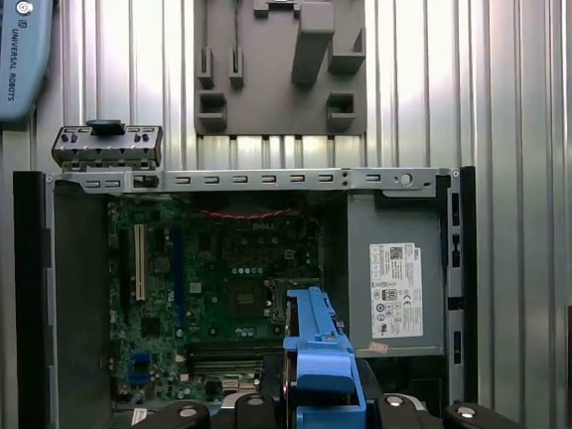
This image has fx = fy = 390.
**How much distance separates the camera from the fixture plate located at (x=282, y=90)?**
0.473 m.

**How much distance separates the camera from the motherboard located at (x=203, y=298)?**
0.455 m.

**How much distance separates the camera from the grey metal box located at (x=395, y=238)?**
0.321 m.

**How much distance separates the camera from the spot at (x=379, y=341)?**
0.319 m.

**How much distance separates the camera from the spot at (x=71, y=330)?**
0.337 m.

**How much distance separates the camera from the spot at (x=21, y=338)?**
0.296 m.

**Say how much deeper the spot at (x=384, y=52) sits than the spot at (x=147, y=149).**
0.144 m.

